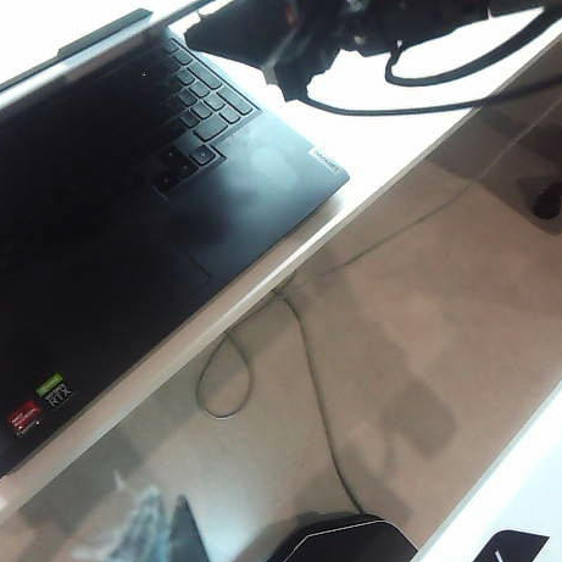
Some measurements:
On which side, left or right, of the fingers is the touchpad? Reply in plain English.
Pretty sure it's left.

is the keypad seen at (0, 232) on the gripper's right side
Reply YES or NO.
NO

